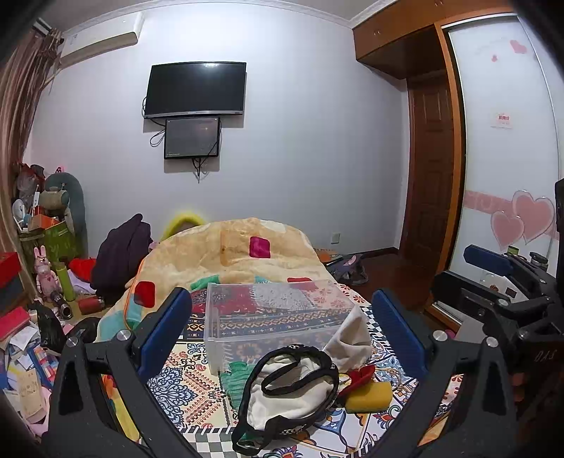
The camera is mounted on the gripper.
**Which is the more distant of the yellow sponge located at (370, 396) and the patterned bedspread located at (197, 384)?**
patterned bedspread

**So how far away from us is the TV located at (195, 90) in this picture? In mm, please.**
1211

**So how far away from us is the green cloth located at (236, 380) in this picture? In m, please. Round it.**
0.21

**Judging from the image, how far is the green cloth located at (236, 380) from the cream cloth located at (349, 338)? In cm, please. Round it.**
16

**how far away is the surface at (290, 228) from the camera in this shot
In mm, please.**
1003

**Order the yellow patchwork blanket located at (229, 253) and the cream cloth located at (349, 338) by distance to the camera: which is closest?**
cream cloth

